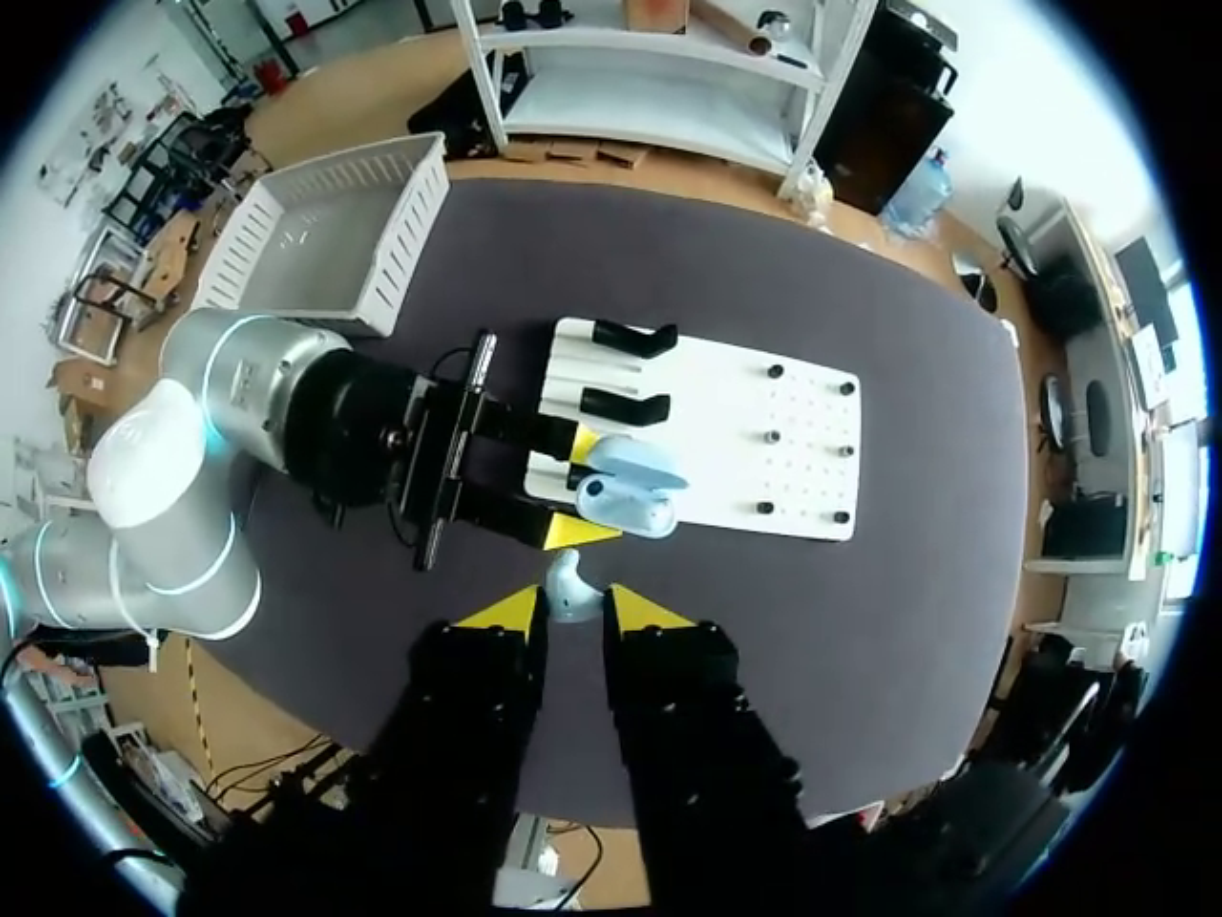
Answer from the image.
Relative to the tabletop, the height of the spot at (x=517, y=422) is 5.3 inches.
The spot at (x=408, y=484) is 5.5 inches above the tabletop.
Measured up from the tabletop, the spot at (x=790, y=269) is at 0.0 inches.
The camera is 13.0 inches above the tabletop.
